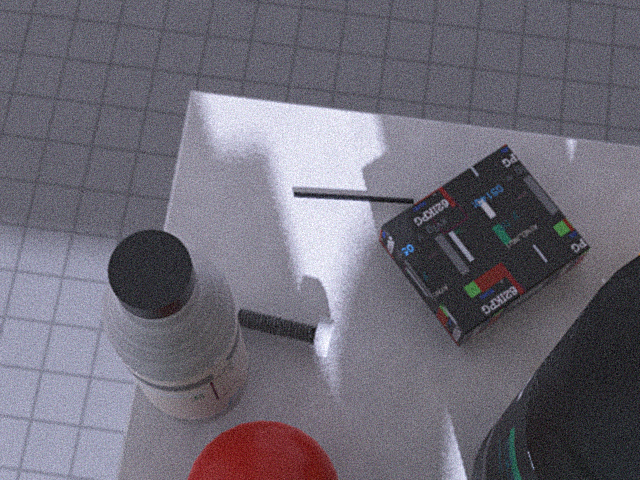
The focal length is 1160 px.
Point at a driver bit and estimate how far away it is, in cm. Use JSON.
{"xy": [353, 198], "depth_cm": 59.3}
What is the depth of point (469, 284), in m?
0.555
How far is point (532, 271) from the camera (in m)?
0.557
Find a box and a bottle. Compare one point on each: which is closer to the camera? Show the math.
Box: at (482, 244), depth ≈ 56.1 cm
Bottle: at (175, 327), depth ≈ 43.1 cm
Compare the depths: 43.1 < 56.1
Answer: bottle
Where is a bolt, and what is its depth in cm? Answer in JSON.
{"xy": [291, 329], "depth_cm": 55.9}
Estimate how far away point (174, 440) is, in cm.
55.4
